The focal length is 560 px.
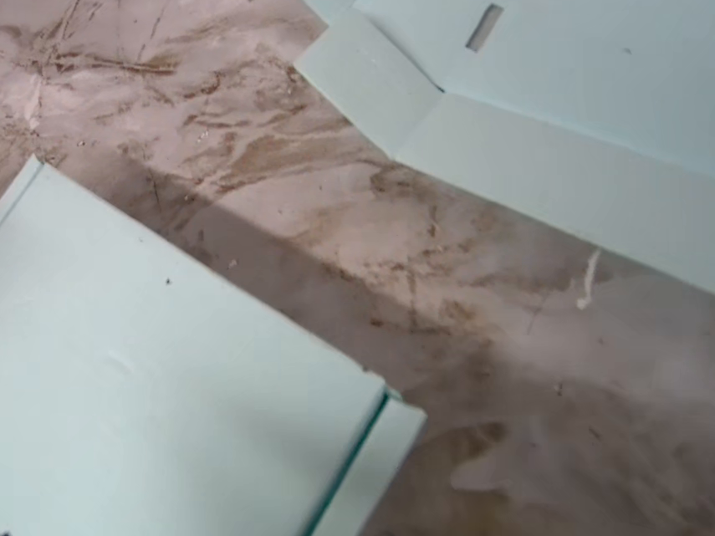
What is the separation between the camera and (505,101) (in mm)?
213

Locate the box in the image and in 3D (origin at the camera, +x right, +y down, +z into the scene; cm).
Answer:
(136,441), at (-5.9, 4.4, 14.3)

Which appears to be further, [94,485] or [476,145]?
[476,145]

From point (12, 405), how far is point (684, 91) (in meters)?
0.223

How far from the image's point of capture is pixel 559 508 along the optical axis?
6.69 inches

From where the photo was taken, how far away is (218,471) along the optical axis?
138mm

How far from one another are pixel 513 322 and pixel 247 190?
100 millimetres

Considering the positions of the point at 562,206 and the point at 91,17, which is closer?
the point at 562,206

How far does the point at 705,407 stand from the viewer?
17.5cm

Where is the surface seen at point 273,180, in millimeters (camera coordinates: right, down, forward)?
(-33, -32, 217)

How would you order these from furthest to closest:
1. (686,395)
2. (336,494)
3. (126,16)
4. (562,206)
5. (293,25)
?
(126,16)
(293,25)
(562,206)
(686,395)
(336,494)

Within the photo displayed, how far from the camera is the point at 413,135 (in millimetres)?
203

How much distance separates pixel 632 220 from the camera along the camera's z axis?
0.194 meters

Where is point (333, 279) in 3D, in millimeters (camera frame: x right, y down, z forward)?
(-10, 4, 200)

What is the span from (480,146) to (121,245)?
0.121m

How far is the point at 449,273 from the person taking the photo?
0.195m

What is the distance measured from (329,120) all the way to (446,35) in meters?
0.051

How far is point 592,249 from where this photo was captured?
0.632ft
